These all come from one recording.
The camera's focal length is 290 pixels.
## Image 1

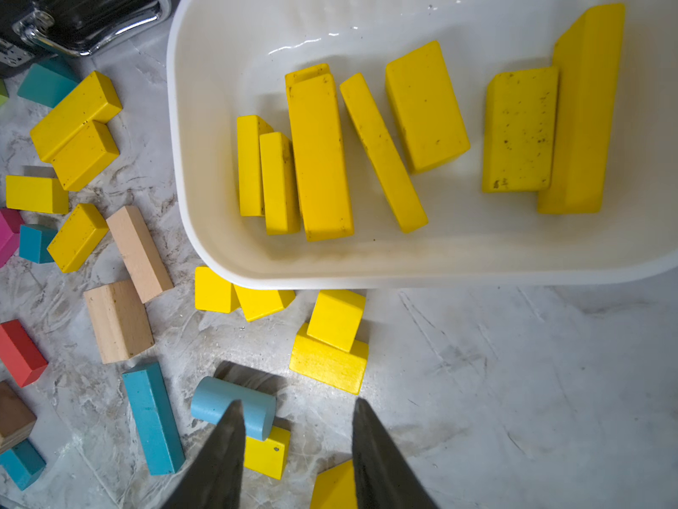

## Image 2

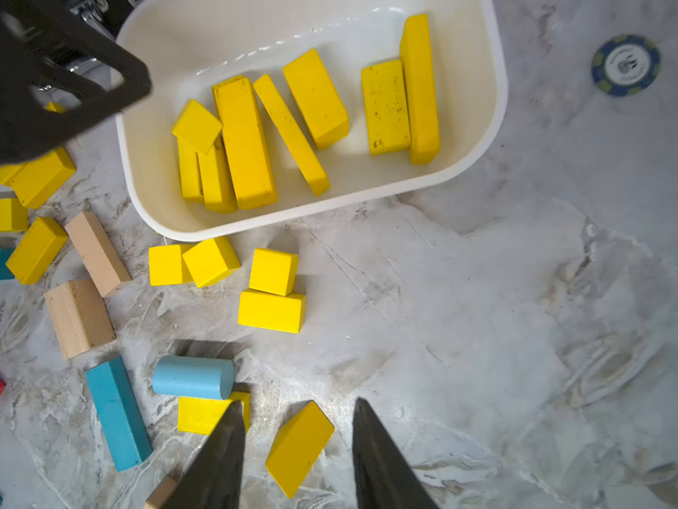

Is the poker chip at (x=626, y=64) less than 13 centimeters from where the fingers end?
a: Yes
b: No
b
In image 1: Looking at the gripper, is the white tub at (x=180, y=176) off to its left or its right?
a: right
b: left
b
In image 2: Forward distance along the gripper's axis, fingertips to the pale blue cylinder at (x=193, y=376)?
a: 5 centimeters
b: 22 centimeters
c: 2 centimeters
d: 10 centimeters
d
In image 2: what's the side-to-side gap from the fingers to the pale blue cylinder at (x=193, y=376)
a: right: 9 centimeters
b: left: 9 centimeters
b
